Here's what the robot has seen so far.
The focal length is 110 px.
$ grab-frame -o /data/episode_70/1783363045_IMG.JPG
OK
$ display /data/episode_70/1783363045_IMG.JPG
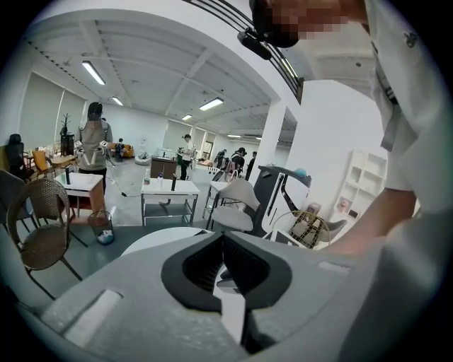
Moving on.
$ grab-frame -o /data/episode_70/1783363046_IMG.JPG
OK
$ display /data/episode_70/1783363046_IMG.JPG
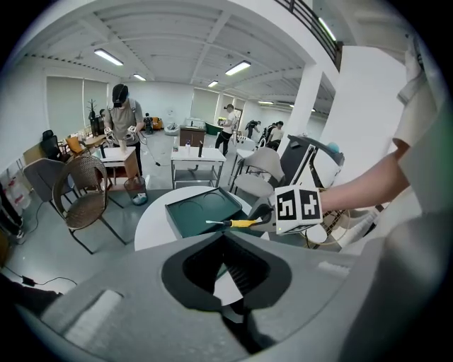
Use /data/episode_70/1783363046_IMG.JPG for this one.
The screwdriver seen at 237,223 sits 0.29 m from the camera.
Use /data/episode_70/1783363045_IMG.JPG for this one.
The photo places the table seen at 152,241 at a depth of 0.33 m.
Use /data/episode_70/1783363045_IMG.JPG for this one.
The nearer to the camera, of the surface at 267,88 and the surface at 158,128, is the surface at 267,88.
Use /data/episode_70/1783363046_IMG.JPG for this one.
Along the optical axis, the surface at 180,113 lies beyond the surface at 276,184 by 3.90 m.
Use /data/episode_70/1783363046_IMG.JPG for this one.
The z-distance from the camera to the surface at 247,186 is 1.08 m.
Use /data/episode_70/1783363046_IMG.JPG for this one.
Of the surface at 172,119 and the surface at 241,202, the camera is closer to the surface at 241,202.
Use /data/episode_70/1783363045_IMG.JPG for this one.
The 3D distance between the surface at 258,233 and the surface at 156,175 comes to 3.18 m.
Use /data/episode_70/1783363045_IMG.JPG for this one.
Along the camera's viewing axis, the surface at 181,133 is 5.43 m out.
